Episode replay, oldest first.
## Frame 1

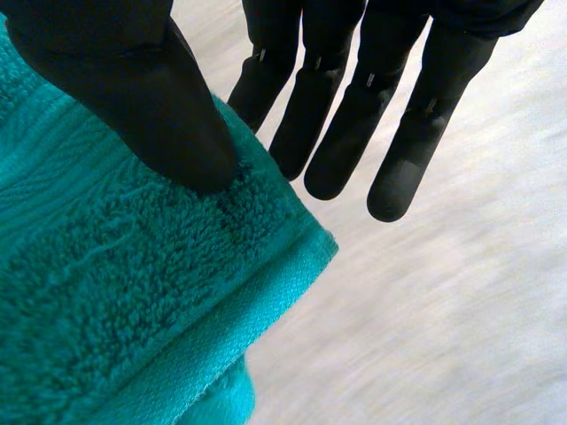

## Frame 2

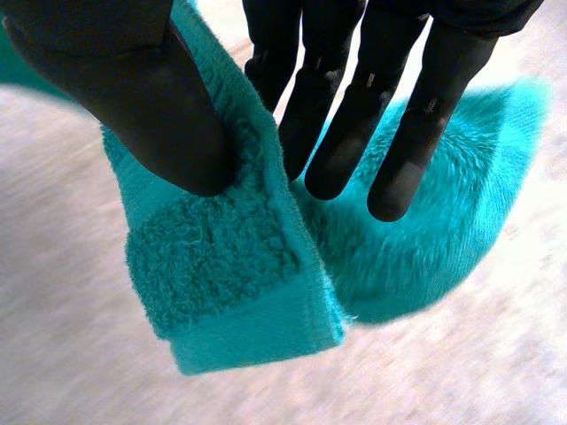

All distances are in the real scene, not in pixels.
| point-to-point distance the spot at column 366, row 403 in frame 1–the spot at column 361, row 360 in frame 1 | 5.3cm |
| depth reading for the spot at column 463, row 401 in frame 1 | 45.4cm |
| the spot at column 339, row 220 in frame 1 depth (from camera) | 48.0cm |
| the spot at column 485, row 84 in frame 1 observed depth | 50.4cm |
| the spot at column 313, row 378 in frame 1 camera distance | 45.0cm |
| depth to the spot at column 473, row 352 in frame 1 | 46.2cm |
